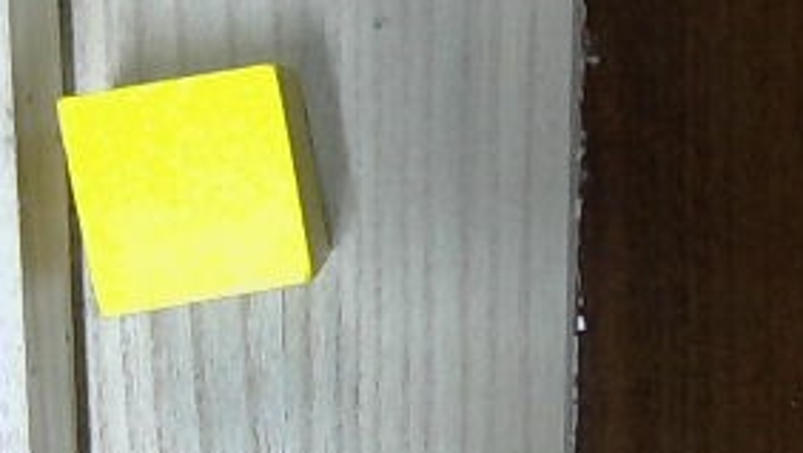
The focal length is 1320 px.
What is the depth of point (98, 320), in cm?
33.7
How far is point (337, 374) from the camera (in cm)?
34.2
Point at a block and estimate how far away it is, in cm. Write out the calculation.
Position in the image: (192, 172)
Endpoints: (175, 80), (215, 298)
Apparent span = √((215 - 175)² + (298 - 80)²) = 222 px
Real span ≈ 4.8 cm
Distance = focal length × real span / apparent span = 1320 × 4.8 / 222 = 28.5 cm
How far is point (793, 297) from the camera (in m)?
0.261
